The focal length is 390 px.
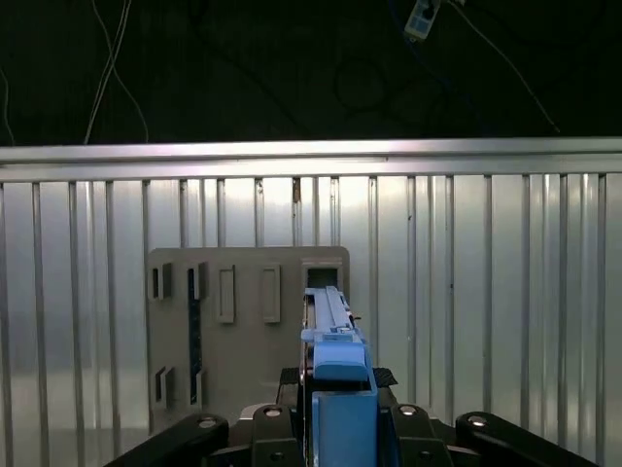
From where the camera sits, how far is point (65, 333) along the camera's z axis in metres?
0.413

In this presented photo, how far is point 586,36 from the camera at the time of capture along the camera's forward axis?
119.6 centimetres

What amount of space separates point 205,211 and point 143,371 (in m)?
0.185

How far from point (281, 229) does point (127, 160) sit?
0.587 feet

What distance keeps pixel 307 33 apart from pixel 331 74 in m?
0.150

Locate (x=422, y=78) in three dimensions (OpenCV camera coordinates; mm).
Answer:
(357, -501, 1207)

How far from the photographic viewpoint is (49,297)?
412 millimetres

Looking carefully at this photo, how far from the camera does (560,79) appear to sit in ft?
3.934

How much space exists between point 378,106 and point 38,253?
1044 mm

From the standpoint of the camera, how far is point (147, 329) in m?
0.411

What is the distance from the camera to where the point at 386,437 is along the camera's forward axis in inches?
4.64

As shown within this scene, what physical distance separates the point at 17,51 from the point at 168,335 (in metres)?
1.363

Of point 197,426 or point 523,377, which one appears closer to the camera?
point 197,426

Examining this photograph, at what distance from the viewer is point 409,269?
40.6 centimetres

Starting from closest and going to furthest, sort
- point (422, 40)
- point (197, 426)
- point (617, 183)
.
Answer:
point (197, 426) → point (617, 183) → point (422, 40)

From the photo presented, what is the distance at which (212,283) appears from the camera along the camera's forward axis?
399 mm

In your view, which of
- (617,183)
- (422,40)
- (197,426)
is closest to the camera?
(197,426)

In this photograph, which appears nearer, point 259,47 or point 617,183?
point 617,183

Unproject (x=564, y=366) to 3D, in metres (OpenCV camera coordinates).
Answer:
(0.270, 0.136, 0.403)

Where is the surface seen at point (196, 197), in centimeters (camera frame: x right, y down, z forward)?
(-11.8, -4.3, 40.7)

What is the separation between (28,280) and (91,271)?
70 millimetres

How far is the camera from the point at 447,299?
1.332 ft
